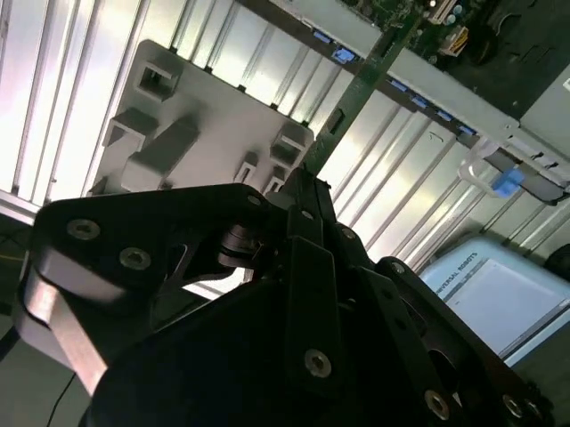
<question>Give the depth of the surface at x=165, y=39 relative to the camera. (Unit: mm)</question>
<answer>Depth: 358 millimeters.</answer>
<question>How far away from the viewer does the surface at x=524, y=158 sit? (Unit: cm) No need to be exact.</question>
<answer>I'd say 24 centimeters.</answer>
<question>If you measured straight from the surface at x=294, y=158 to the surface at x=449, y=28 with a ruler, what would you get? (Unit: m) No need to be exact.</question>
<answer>Straight line: 0.19 meters.</answer>
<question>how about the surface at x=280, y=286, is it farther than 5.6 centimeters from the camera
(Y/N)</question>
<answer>Y.</answer>
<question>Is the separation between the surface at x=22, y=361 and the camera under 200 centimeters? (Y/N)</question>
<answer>Y.</answer>
